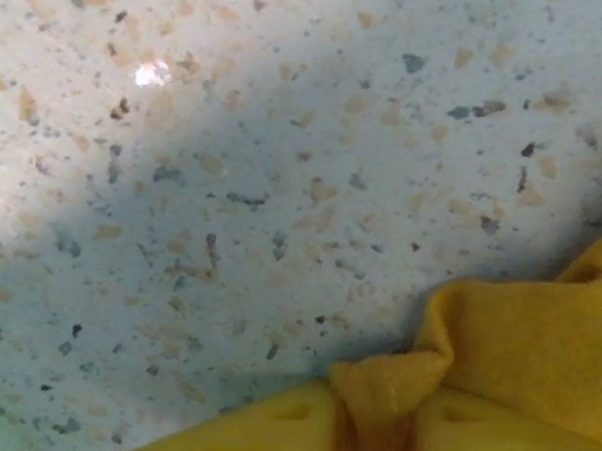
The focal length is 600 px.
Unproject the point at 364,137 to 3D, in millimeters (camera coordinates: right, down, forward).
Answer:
(8, -11, 77)

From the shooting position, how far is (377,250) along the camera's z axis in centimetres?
8.3

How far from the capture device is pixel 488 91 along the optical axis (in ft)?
0.236

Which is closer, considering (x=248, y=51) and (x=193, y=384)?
(x=248, y=51)

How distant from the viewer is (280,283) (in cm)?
8.7

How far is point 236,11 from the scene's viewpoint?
7.3cm

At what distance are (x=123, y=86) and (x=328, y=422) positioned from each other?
0.050m

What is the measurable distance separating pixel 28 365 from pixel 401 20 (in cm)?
7.7

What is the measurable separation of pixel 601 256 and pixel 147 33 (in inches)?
2.53

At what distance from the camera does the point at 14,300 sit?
95 mm

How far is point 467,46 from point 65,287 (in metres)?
0.066

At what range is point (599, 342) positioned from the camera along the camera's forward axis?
0.075 m

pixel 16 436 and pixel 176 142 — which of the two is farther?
pixel 16 436

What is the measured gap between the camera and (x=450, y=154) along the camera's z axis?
0.076 meters

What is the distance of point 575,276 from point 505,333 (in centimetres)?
1.2

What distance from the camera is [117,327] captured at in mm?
94

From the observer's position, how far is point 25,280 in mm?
93

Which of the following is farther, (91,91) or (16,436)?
(16,436)

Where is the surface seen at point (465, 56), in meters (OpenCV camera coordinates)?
(0.020, -0.021, 0.071)

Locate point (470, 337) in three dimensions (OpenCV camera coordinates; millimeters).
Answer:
(23, 15, 81)

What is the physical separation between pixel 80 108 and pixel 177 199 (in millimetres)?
17
